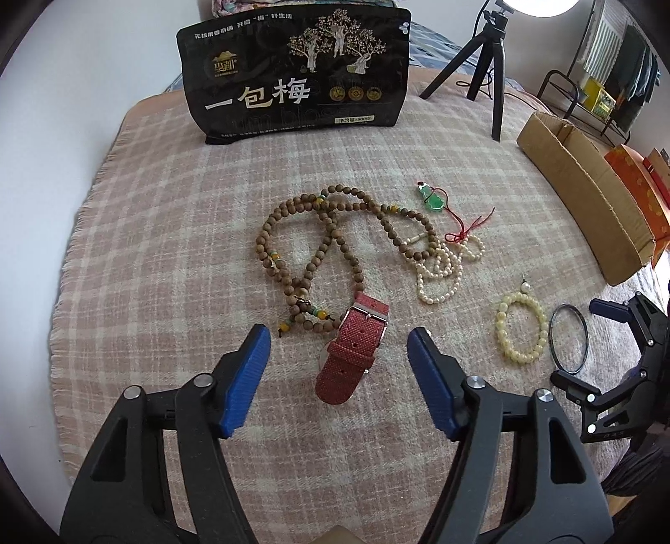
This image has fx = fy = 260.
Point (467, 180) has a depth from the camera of 237 mm.
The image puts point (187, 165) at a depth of 234 mm.
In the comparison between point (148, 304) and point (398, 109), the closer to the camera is point (148, 304).
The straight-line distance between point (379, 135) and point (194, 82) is 212 mm.
